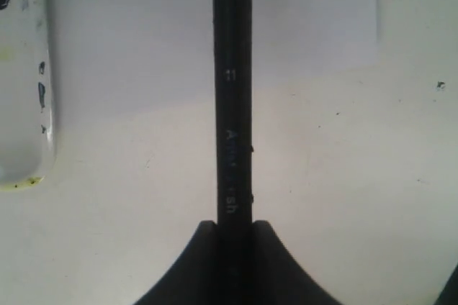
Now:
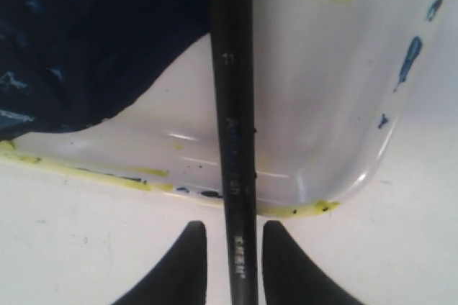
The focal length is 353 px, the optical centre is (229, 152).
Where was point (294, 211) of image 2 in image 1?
[16, 186]
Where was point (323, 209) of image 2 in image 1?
[31, 182]
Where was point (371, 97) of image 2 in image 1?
[35, 115]
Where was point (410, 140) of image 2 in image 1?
[78, 136]
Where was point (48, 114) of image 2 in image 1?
out of view
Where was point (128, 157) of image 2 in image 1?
out of view
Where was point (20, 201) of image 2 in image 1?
out of view
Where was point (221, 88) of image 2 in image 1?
moved
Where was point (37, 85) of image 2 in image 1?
out of view
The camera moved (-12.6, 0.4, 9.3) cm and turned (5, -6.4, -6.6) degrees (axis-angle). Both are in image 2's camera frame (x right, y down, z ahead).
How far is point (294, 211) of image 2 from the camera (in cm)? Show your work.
Match in image 1: (16, 186)
Lens distortion: small
Without the rotation = (16, 186) rotated by (-5, 6.4, 6.6) degrees = (61, 193)
Shift in x = 61 - 294 = -233 px
Pixels from centre = 61 - 229 = -168 px
Depth = (focal length * move right - pixels from centre * move ahead) / shift = (353 * (-12.6) - (-168) * 9.3) / (-233) = (-4447.8 - (-1562.4)) / (-233) = -2885.4 / (-233) = 12.4 cm
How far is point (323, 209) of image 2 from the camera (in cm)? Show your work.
Match in image 1: (31, 182)
Lens distortion: small
Without the rotation = (31, 182) rotated by (-5, 6.4, 6.6) degrees = (75, 191)
Shift in x = 75 - 323 = -248 px
Pixels from centre = 75 - 229 = -154 px
Depth = (focal length * move right - pixels from centre * move ahead) / shift = (353 * (-12.6) - (-154) * 9.3) / (-248) = (-4447.8 - (-1432.2)) / (-248) = -3015.6 / (-248) = 12.2 cm
